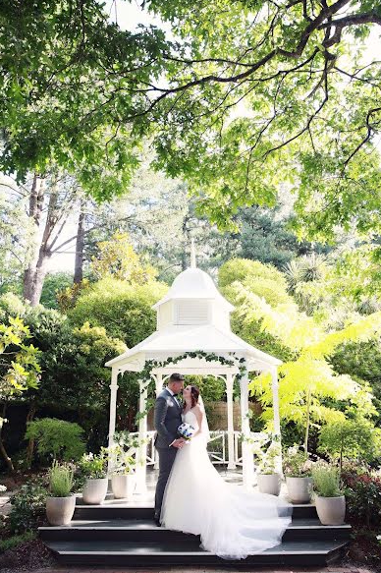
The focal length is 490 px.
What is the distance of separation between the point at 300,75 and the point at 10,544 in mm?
8328

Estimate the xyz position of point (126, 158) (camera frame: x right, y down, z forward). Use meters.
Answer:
(-0.83, -1.65, 6.32)

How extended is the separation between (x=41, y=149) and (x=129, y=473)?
544 centimetres

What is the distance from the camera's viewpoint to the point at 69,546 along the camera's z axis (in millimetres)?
6662

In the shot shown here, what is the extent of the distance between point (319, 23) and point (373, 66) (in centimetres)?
235

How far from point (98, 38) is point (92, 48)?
1.02 feet

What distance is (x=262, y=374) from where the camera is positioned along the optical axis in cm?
1084

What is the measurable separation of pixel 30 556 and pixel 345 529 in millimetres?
4353

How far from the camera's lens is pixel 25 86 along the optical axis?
569cm

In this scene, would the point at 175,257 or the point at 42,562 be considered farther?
the point at 175,257

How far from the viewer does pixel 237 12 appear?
703 centimetres

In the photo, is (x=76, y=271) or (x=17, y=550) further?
(x=76, y=271)

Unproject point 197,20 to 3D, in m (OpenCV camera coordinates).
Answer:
(0.11, -3.93, 7.20)

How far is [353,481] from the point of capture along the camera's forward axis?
8000 mm

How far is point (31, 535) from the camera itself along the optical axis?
6976 mm

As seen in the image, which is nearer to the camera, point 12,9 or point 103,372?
point 12,9

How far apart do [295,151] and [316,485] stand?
546cm

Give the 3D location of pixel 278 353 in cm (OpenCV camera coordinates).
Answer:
(271, 206, 1505)

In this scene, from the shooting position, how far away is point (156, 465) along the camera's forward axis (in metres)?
11.7

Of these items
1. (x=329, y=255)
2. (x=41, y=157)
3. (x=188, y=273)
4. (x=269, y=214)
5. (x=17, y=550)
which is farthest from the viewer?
(x=269, y=214)

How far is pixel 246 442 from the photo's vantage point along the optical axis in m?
8.10

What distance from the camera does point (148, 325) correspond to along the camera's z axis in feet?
50.7

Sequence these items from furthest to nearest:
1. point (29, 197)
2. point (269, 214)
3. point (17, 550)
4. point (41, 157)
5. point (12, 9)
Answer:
point (269, 214) > point (29, 197) > point (17, 550) > point (41, 157) > point (12, 9)
